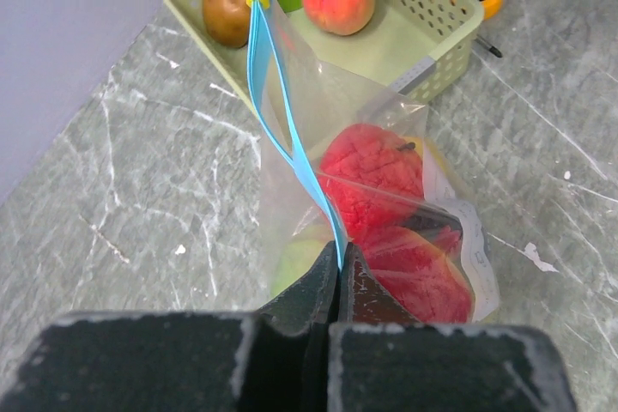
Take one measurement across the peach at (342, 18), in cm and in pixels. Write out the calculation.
True span ~ 6.8 cm
Edge pixels: (308, 18), (371, 18)
Span in the image = 371 - 308 = 63 px
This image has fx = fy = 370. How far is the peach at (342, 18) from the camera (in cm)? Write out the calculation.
Depth = focal length * true span / span in the image = 370 * 6.8 / 63 = 39.9 cm
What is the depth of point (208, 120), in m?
0.444
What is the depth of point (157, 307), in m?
0.387
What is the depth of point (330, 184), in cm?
18.8
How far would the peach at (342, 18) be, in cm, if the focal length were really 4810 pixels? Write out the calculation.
Depth = focal length * true span / span in the image = 4810 * 6.8 / 63 = 519.2 cm
